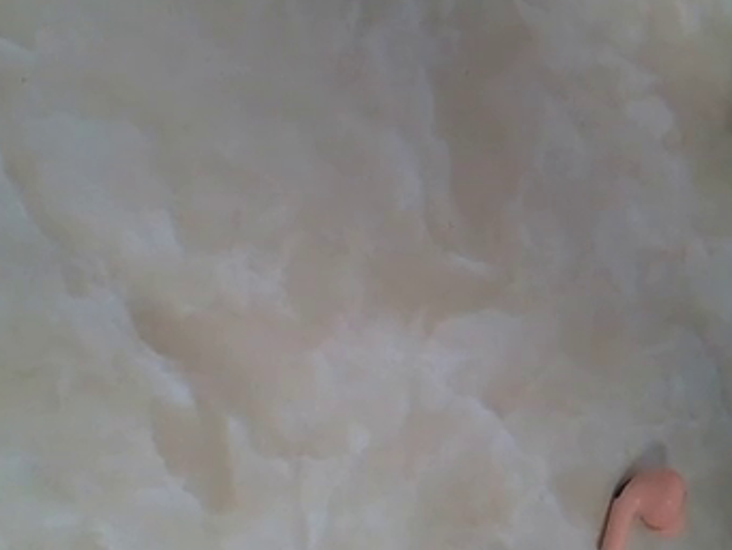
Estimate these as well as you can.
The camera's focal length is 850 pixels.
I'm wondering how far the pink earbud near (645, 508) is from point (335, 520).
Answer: 9.7 centimetres
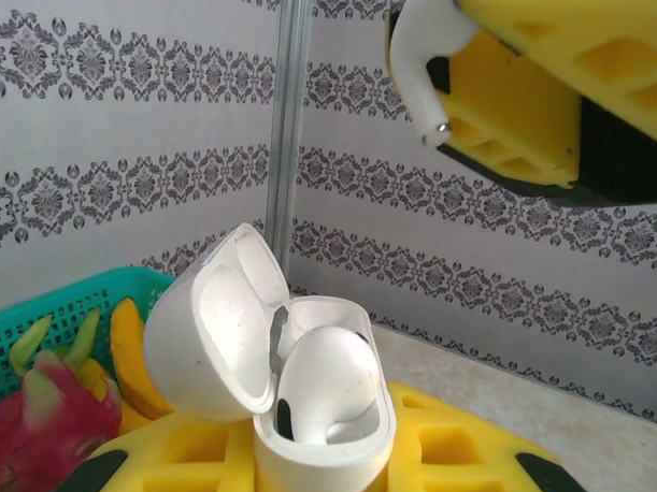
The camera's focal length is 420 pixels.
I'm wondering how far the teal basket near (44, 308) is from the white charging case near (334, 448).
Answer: 46.9 centimetres
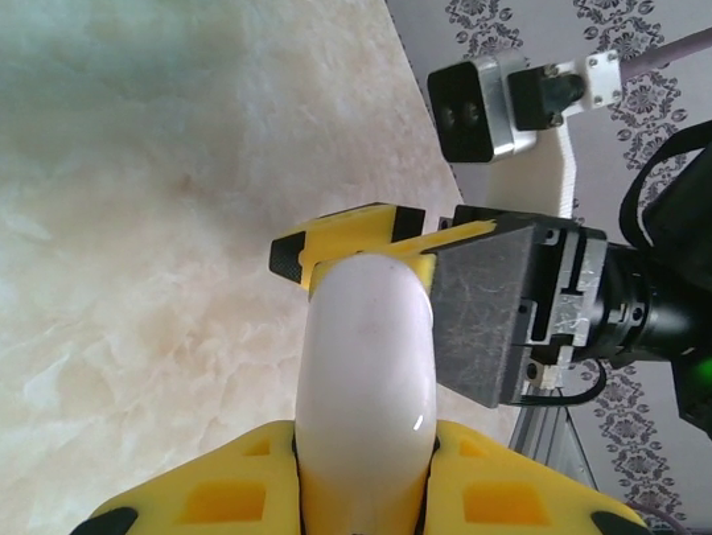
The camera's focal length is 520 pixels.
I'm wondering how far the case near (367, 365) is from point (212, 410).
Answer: 21.0 centimetres
